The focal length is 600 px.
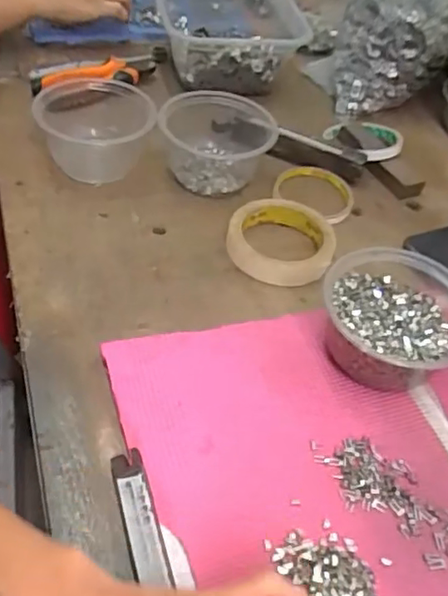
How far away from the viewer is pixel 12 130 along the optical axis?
24.80 inches

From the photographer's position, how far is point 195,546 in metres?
0.360

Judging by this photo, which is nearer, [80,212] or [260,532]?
[260,532]

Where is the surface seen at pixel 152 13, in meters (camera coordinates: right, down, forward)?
(-0.097, -0.376, 0.824)

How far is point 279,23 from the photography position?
0.816 meters

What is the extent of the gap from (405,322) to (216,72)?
398 mm

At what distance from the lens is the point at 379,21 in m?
0.706

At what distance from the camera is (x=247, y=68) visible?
2.387 ft

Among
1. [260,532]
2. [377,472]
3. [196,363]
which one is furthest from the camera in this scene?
[196,363]

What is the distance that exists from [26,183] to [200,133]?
199mm

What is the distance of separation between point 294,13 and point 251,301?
1.433 feet

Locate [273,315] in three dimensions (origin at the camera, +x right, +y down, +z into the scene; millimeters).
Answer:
(41, 16, 513)

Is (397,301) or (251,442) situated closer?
(251,442)

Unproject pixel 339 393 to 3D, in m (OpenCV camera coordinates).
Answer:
(0.087, 0.073, 0.459)

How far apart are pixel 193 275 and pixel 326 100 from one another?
37.0 cm

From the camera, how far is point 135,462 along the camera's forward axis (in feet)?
1.282

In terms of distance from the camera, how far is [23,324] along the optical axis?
468 mm

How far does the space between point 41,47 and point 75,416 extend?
0.541 m

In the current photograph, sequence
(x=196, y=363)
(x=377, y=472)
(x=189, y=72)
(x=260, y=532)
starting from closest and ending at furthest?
(x=260, y=532), (x=377, y=472), (x=196, y=363), (x=189, y=72)

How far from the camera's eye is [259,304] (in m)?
0.524

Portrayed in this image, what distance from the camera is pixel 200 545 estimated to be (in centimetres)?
36.0

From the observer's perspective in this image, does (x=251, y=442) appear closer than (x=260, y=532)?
No

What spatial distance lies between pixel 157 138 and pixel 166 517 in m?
0.421
